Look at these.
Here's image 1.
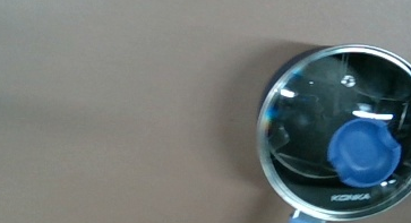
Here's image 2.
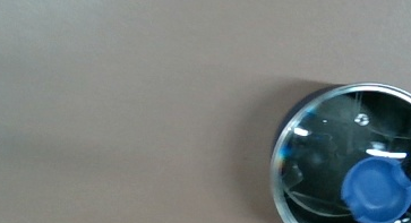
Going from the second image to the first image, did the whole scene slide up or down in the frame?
up

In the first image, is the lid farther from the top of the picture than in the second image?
no

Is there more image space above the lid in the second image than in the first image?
yes

